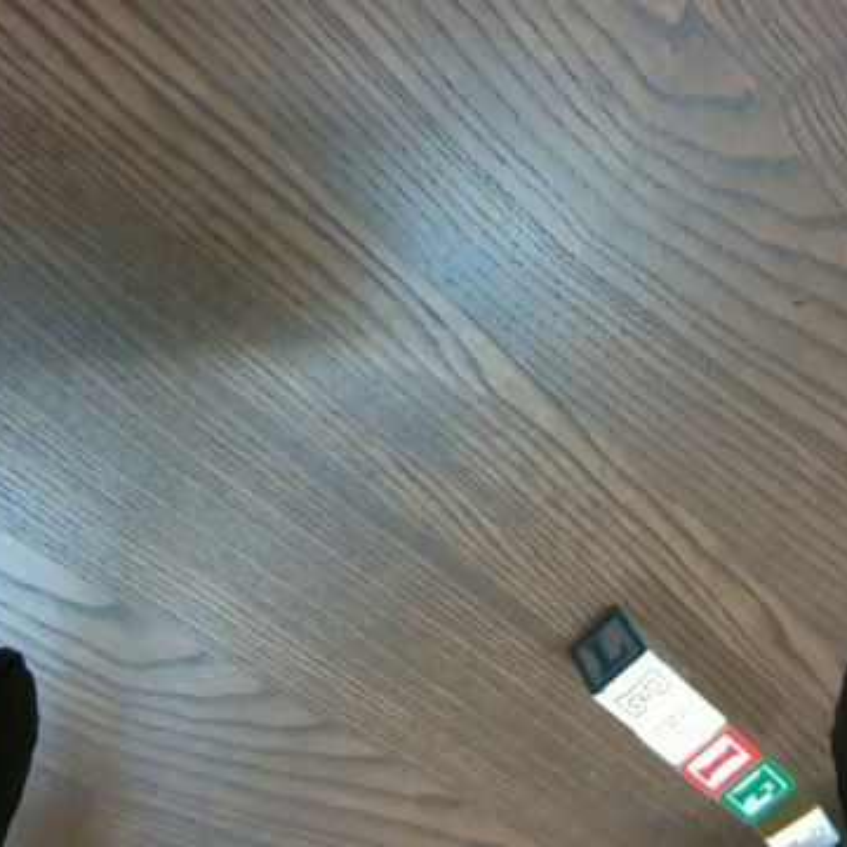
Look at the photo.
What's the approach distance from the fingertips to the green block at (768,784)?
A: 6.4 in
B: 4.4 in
A
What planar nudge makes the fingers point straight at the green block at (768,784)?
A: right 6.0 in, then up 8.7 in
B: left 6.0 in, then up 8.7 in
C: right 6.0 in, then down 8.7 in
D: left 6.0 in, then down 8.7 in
C
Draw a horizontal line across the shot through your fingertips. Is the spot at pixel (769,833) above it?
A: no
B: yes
A
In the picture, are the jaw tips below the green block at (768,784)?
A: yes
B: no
B
